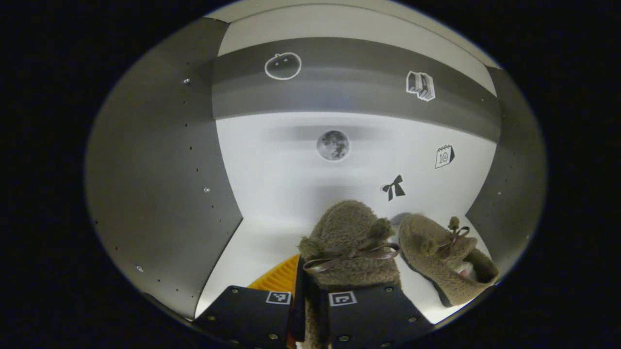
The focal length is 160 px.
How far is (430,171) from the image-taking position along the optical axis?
17.2 centimetres

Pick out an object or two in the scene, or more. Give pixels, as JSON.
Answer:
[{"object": "shoe cabinet", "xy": [155, 184]}]

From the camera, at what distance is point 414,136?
6.05 inches

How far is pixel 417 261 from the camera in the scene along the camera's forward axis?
13.3 centimetres

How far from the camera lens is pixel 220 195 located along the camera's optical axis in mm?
199

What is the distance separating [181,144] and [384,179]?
0.821 feet

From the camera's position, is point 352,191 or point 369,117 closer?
point 369,117

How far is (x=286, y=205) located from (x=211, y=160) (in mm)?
132

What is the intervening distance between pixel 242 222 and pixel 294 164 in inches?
6.36

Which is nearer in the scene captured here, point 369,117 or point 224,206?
point 369,117

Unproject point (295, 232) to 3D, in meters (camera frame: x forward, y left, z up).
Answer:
(0.234, 0.025, -0.102)

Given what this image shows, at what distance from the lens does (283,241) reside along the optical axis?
219 millimetres

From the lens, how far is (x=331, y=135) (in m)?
0.170

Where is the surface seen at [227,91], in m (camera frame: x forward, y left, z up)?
(0.147, 0.106, 0.124)

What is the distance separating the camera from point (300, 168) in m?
0.195

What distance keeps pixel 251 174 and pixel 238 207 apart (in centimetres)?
8.8

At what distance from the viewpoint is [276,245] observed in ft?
0.690
